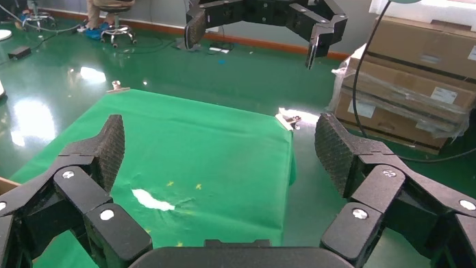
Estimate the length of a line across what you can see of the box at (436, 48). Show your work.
Physical size ≈ 29.8 cm
Opposite edges: (428, 77), (443, 25)
Size in pixels = sqrt((443 - 428)^2 + (77 - 25)^2) = 54 px
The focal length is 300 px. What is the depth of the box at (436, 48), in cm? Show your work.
Distance = focal length * physical size / size in pixels = 300 * 29.8 / 54 = 165.6 cm
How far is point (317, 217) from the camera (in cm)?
154.4
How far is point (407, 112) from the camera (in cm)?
185.1
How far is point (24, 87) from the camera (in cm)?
251.0
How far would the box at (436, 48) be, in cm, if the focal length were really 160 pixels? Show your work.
Distance = focal length * physical size / size in pixels = 160 * 29.8 / 54 = 88.3 cm
